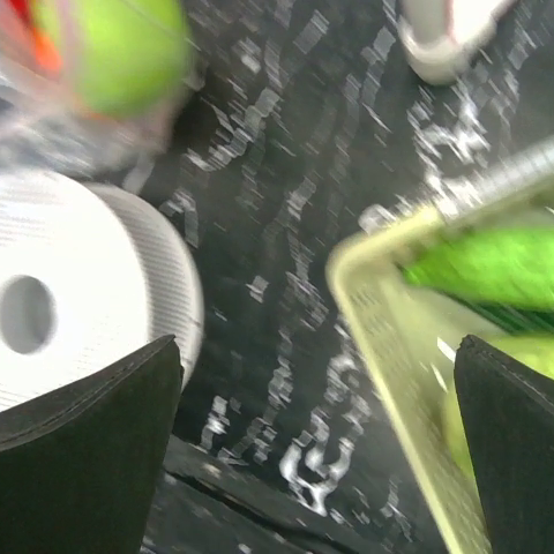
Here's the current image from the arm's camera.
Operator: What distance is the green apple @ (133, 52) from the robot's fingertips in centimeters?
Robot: around 19.1 centimetres
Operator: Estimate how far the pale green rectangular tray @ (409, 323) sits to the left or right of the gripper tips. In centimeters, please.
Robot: right 6.0 centimetres
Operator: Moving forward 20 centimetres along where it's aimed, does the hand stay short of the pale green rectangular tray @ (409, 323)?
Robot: no
